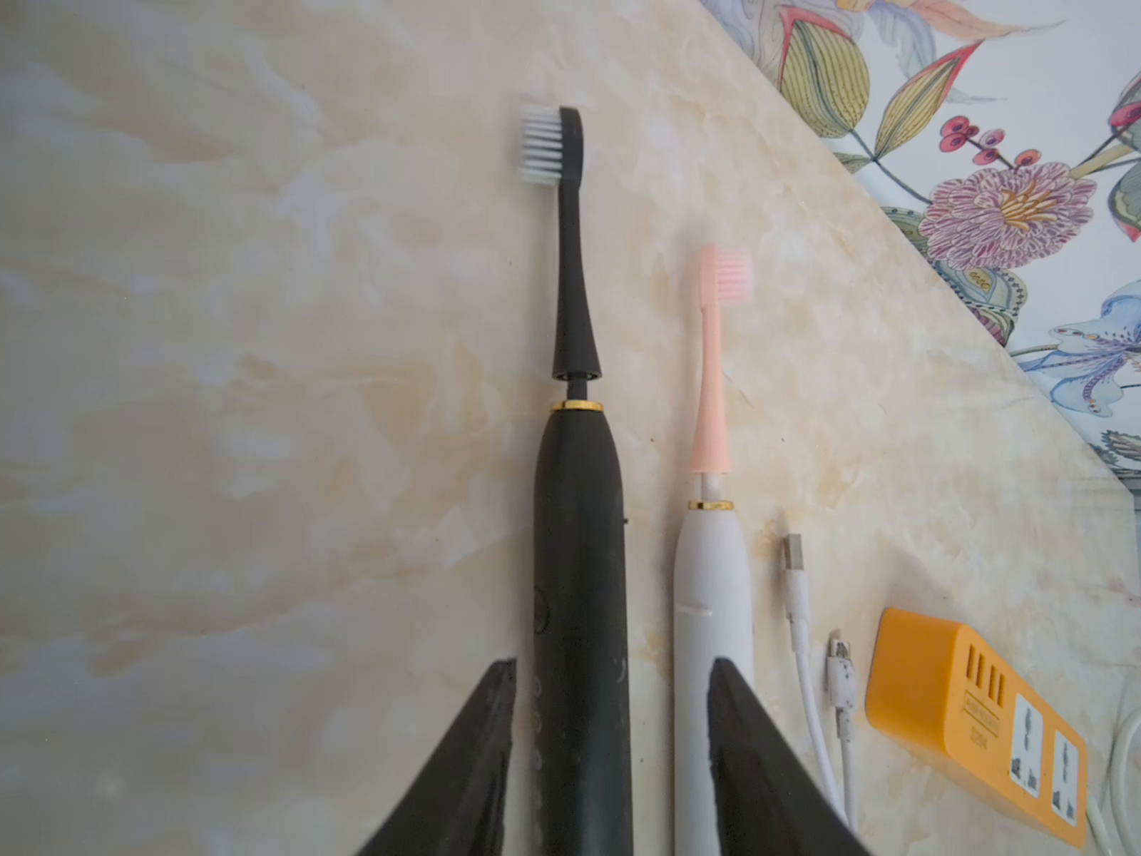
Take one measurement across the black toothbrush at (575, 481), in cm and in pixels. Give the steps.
True span ≈ 2.2 cm
Endpoints: (535, 482), (620, 480)
Span in the image = √((620 − 535)² + (482 − 480)²) = 85 px
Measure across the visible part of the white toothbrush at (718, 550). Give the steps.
True span ≈ 2.1 cm
Endpoints: (677, 551), (746, 550)
Span in the image = √((746 − 677)² + (551 − 550)²) = 69 px
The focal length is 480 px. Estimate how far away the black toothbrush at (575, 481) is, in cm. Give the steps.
Distance = focal length × true span / span in the image = 480 × 2.2 / 85 = 12.4 cm
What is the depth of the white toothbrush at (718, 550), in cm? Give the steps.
Distance = focal length × true span / span in the image = 480 × 2.1 / 69 = 14.6 cm
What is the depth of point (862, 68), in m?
0.234
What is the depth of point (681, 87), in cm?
18.5
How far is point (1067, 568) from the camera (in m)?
0.364
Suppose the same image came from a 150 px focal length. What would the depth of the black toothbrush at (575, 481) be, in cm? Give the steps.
Distance = focal length × true span / span in the image = 150 × 2.2 / 85 = 3.9 cm
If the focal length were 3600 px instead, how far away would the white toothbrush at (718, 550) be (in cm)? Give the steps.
Distance = focal length × true span / span in the image = 3600 × 2.1 / 69 = 109.6 cm
